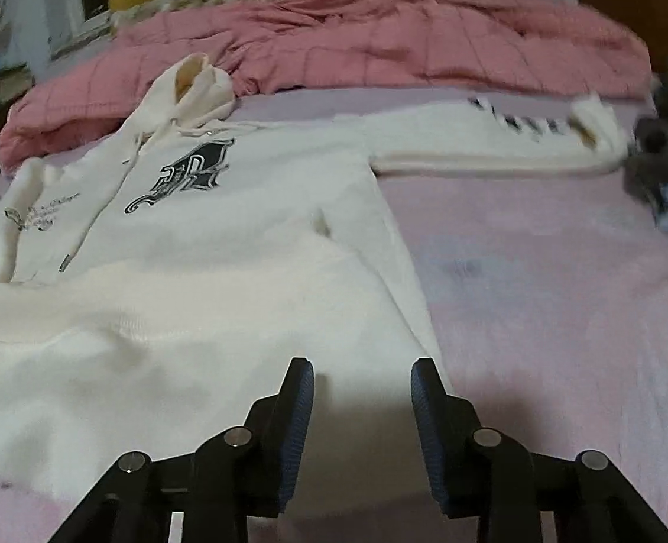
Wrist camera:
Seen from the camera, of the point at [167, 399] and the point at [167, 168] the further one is the point at [167, 168].
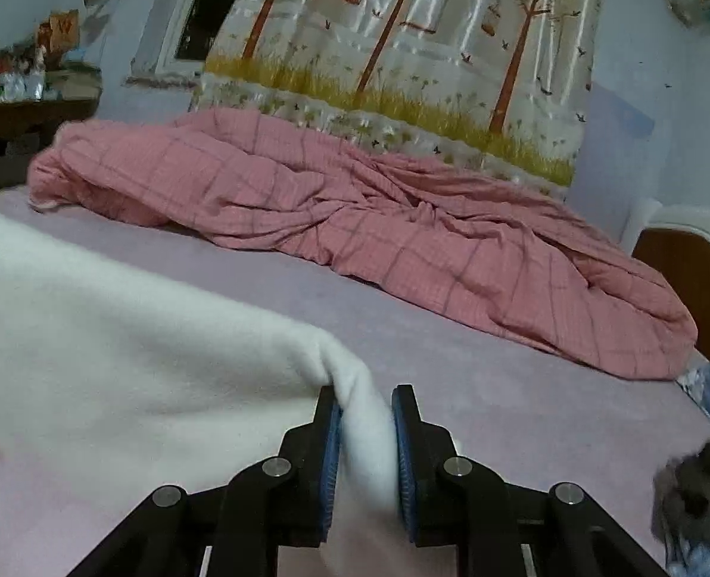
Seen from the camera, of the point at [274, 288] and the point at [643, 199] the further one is the point at [643, 199].
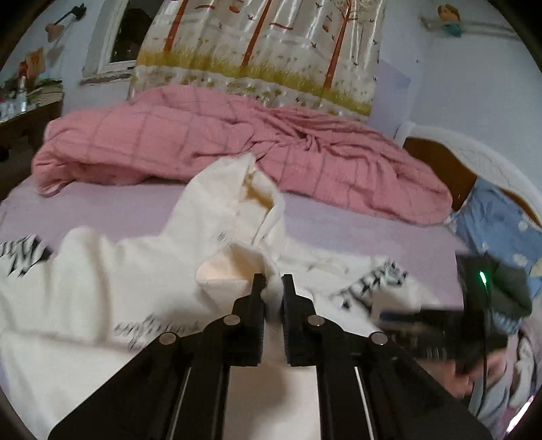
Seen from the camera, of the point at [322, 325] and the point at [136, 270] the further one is the point at [136, 270].
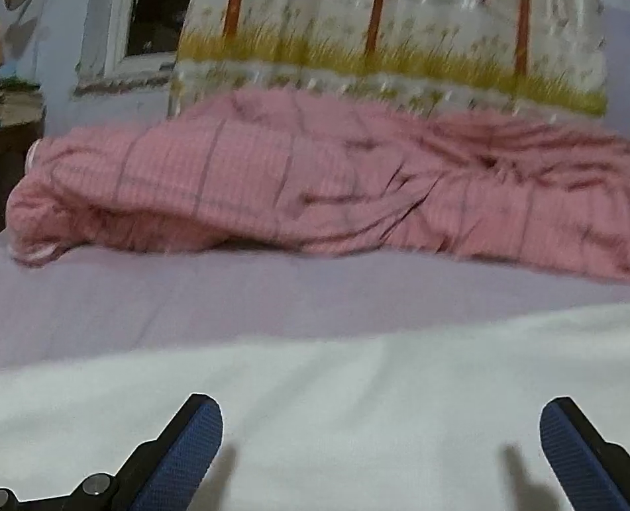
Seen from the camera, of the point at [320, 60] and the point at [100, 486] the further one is the point at [320, 60].
